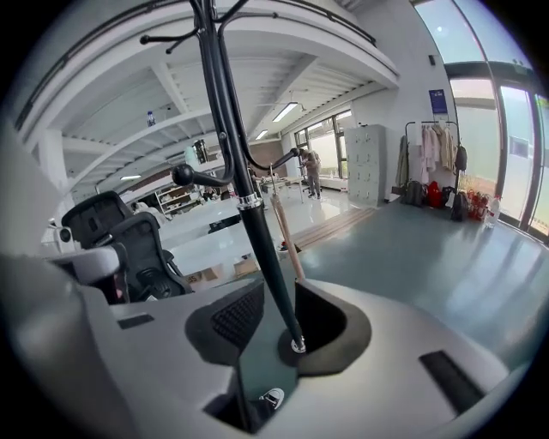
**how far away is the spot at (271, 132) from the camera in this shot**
15.0 feet

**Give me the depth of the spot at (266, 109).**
9.9 feet

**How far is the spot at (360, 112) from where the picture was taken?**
7.6 feet

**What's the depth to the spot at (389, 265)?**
3.3 feet

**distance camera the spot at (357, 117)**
8.1 feet

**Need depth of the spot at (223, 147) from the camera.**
0.6 feet

